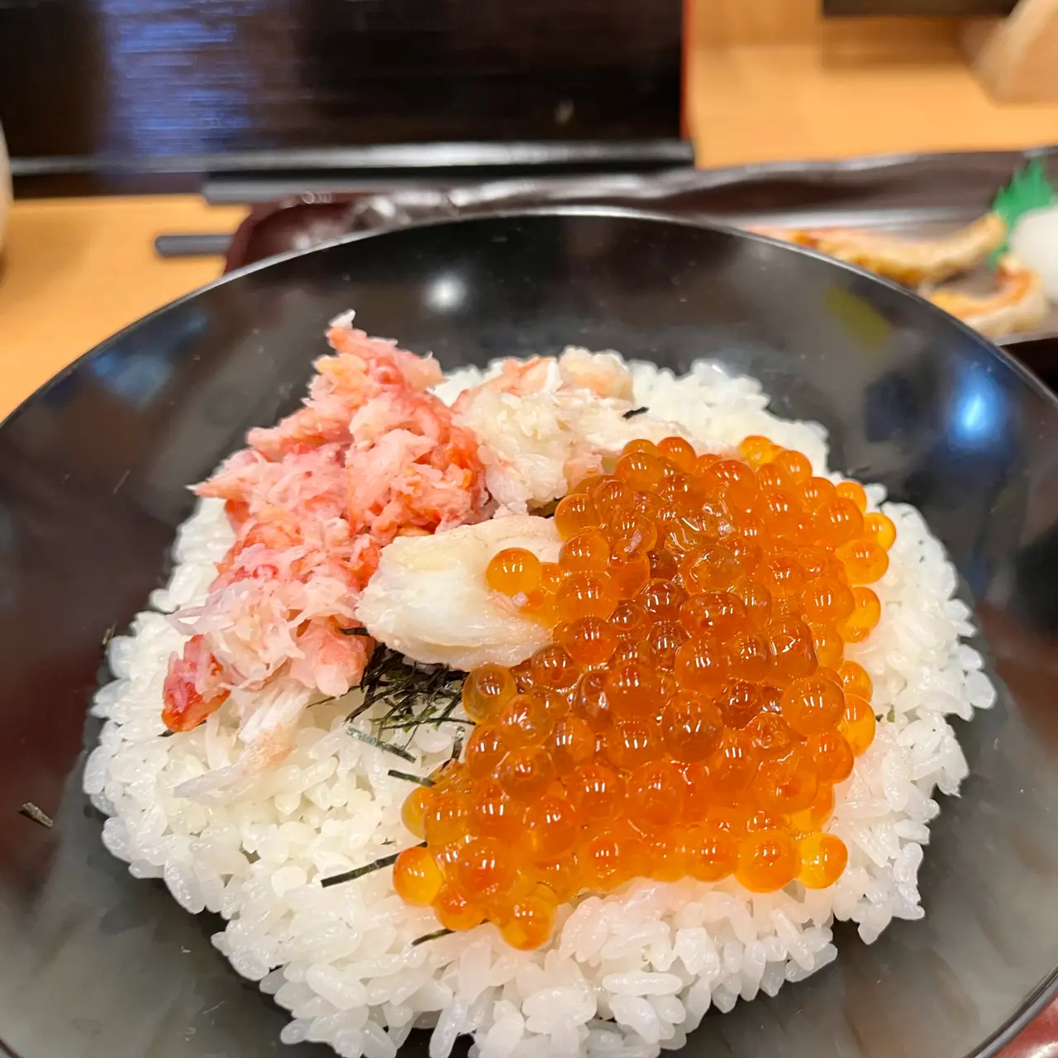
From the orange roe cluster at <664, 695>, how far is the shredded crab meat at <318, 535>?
That's roughly 2.2 in.

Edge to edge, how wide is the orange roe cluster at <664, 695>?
The orange roe cluster at <664, 695>: about 2.3 in.

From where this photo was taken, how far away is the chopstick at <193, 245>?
12.0 in.

